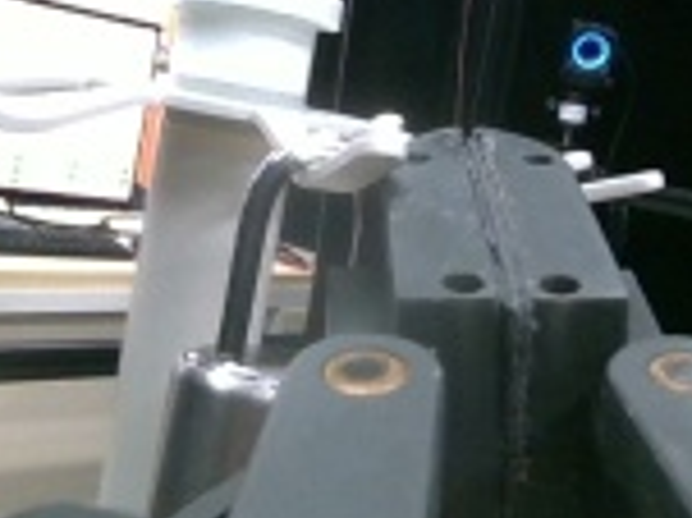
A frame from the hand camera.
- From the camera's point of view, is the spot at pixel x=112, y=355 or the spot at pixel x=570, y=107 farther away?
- The spot at pixel x=570, y=107.
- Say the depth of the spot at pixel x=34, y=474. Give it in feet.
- About 5.3ft.
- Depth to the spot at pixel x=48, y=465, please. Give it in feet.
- About 5.3ft.
